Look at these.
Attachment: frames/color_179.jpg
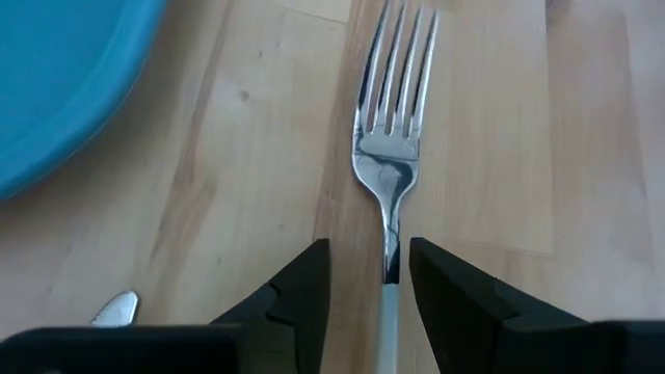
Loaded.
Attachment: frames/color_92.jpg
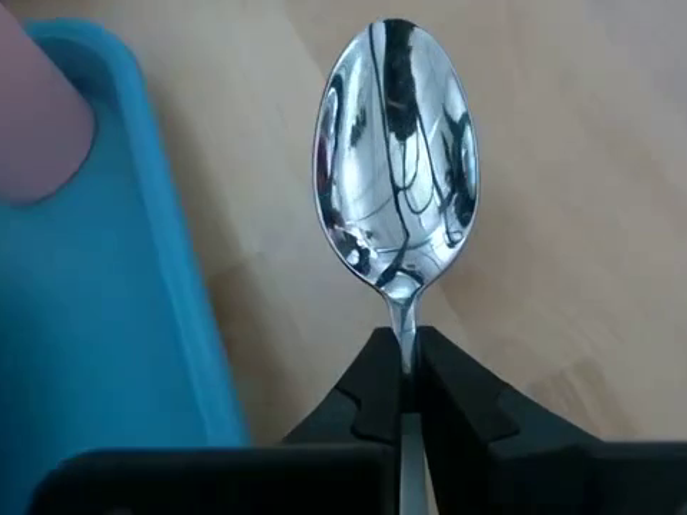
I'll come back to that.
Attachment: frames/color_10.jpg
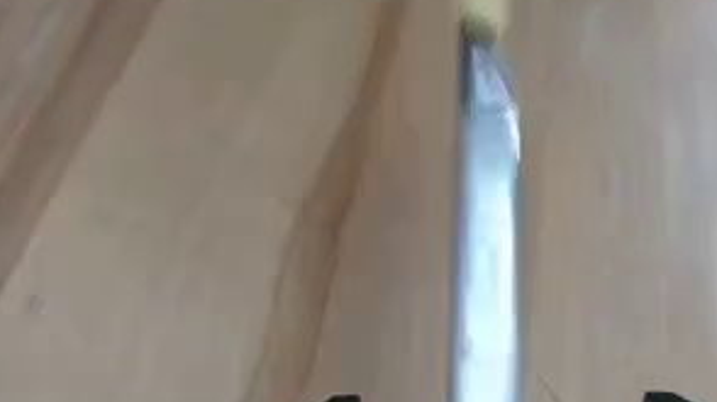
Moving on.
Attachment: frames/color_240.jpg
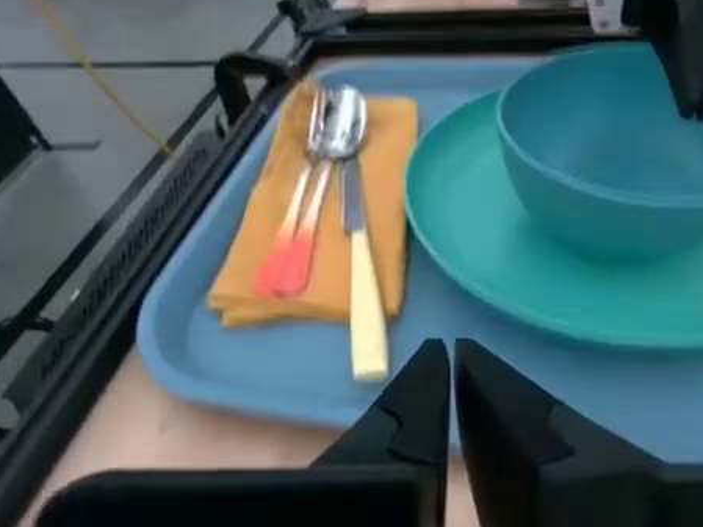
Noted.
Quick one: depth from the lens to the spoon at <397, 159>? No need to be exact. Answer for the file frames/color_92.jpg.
0.10 meters.
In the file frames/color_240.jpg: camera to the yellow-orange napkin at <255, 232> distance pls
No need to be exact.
About 0.34 meters.
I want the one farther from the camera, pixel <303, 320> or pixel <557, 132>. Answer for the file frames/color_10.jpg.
I think pixel <557, 132>.
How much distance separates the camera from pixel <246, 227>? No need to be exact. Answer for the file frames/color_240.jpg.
I'd estimate 0.34 meters.
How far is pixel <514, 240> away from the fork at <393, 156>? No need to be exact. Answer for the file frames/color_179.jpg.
Around 0.05 meters.
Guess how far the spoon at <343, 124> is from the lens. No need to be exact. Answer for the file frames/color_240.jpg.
0.40 meters.
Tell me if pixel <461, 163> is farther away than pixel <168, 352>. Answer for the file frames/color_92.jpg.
nope
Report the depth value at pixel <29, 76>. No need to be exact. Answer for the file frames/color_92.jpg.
Depth: 0.15 meters.
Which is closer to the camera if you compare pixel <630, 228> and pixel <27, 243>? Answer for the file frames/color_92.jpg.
It looks like pixel <630, 228> is nearer.
